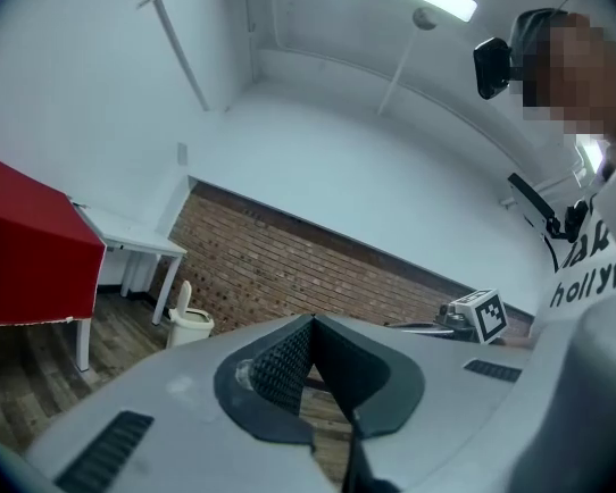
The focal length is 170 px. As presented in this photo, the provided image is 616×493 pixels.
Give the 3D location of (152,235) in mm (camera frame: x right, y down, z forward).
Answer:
(-1292, -64, 1147)

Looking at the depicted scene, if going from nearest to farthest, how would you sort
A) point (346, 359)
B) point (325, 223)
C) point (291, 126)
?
point (346, 359) → point (325, 223) → point (291, 126)

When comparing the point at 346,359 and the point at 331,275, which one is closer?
the point at 346,359

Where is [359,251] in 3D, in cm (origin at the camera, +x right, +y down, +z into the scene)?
(49.3, 5.3, 160.1)

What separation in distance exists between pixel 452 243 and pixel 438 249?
0.753 feet

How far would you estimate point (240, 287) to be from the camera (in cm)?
150.8

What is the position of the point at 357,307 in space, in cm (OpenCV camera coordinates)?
(45.4, 56.7, 152.6)

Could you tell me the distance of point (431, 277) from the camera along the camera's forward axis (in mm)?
1589

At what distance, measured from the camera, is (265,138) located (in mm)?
1567

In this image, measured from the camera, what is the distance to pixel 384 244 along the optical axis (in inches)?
58.07

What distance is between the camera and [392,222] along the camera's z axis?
150.1 cm

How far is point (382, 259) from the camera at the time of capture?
1597 millimetres

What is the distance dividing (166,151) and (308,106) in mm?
1620

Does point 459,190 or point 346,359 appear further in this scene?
point 459,190

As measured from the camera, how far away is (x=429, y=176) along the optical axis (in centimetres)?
158.1

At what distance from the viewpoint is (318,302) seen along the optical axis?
1.519m

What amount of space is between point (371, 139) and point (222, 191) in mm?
1713

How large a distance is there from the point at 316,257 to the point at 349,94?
2.007 meters

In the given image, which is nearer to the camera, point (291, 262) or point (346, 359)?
point (346, 359)

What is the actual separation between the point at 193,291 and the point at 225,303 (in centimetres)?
35.5

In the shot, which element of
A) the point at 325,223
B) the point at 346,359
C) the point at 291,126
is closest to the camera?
the point at 346,359

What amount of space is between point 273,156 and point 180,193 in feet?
3.463

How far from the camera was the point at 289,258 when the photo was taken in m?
1.567
